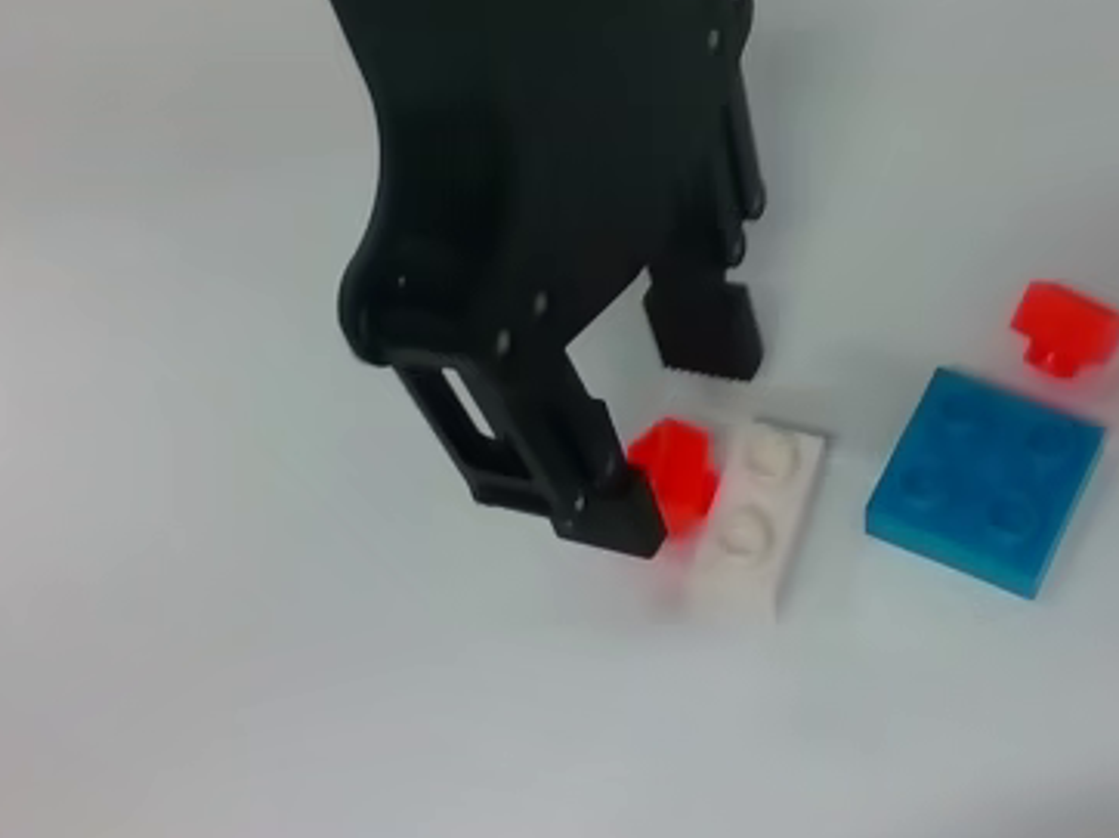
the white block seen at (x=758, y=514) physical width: 0.6 inches.
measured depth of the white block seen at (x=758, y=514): 12.8 inches.
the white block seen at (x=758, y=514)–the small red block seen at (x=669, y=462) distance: 0.7 inches.
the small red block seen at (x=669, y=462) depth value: 12.8 inches.
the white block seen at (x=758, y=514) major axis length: 1.3 inches.
